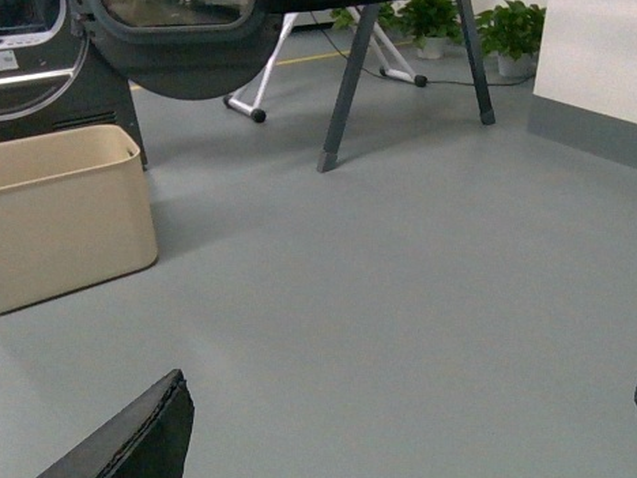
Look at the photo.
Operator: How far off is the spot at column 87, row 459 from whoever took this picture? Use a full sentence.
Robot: The depth of the spot at column 87, row 459 is 7.7 cm.
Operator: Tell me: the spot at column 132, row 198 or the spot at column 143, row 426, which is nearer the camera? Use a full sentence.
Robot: Weighing the spot at column 132, row 198 against the spot at column 143, row 426 for camera distance, the nearer is the spot at column 143, row 426.
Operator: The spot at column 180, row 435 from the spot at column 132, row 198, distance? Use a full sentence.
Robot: The distance separating the spot at column 180, row 435 and the spot at column 132, row 198 is roughly 106.5 cm.
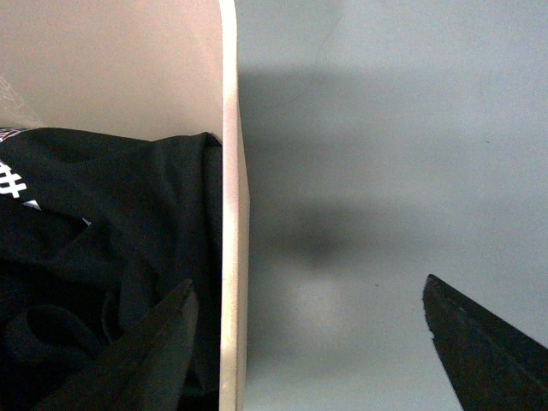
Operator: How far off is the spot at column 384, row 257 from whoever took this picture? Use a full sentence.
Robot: The depth of the spot at column 384, row 257 is 28.8 cm.
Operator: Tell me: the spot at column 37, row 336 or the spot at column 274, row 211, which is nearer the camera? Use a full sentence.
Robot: Weighing the spot at column 37, row 336 against the spot at column 274, row 211 for camera distance, the nearer is the spot at column 37, row 336.
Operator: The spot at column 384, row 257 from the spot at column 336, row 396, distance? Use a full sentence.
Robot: The distance separating the spot at column 384, row 257 and the spot at column 336, row 396 is roughly 12.0 cm.
